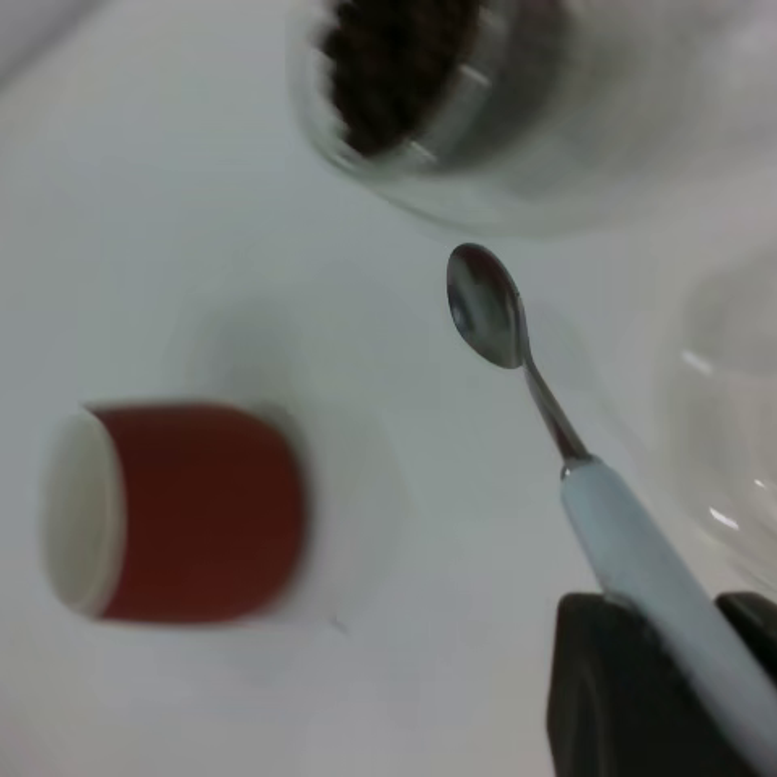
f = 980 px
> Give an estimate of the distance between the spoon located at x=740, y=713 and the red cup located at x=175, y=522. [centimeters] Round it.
Approx. 27 cm.
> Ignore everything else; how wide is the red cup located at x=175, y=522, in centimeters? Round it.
Approx. 11 cm.
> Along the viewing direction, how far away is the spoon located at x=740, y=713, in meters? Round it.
Approx. 0.11 m.
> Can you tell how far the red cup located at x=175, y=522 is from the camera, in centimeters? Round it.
Approx. 37 cm.
